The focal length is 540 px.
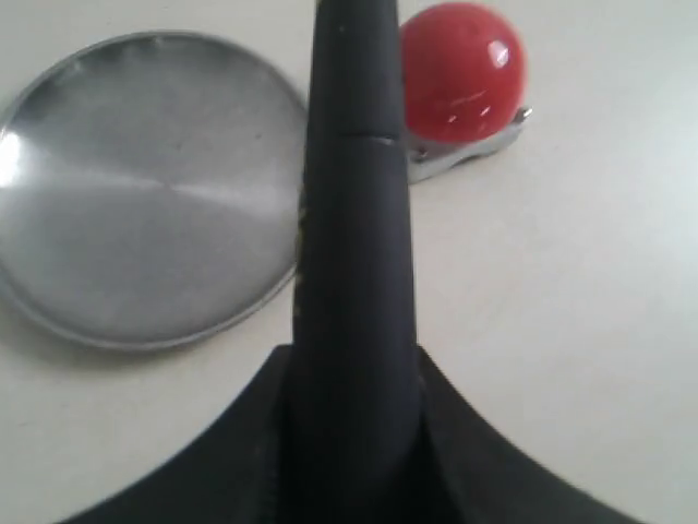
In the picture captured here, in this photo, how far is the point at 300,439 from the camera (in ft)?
0.258

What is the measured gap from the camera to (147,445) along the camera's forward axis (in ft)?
0.928

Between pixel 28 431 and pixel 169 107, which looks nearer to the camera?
pixel 28 431

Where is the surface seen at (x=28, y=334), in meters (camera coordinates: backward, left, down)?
(-0.295, 0.173, 0.053)

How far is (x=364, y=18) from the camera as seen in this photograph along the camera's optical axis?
0.346ft

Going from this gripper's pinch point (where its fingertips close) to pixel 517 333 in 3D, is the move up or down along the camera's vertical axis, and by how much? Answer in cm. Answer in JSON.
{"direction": "down", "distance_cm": 2.5}

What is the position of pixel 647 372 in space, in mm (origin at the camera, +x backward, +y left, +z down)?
(-322, -178, 80)

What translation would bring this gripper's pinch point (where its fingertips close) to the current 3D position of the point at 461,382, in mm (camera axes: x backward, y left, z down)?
(-190, -64, 52)

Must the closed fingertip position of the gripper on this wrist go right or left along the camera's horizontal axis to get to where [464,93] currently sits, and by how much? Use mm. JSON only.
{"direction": "right", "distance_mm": 63}

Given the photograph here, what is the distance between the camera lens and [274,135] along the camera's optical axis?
1.120 feet

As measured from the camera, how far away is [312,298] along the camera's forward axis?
8.6 centimetres

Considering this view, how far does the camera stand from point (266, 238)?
32.1cm

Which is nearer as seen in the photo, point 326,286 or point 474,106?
point 326,286

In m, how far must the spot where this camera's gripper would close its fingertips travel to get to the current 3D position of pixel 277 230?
0.210

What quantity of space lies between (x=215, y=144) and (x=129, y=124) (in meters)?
0.056

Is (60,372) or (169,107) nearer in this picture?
(60,372)

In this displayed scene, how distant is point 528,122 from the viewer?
1.202 feet

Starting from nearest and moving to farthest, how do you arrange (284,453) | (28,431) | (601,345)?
1. (284,453)
2. (28,431)
3. (601,345)

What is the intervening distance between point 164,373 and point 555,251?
0.245 m

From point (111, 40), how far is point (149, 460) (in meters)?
0.260

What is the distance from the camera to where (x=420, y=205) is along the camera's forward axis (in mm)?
342

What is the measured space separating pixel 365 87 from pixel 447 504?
0.069 metres

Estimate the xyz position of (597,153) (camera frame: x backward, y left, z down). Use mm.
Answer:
(-365, -168, -57)

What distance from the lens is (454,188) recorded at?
1.140ft

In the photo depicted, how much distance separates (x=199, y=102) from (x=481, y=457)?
0.321m

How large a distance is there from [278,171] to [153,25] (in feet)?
0.462

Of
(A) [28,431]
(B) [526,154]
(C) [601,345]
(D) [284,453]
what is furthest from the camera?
(B) [526,154]
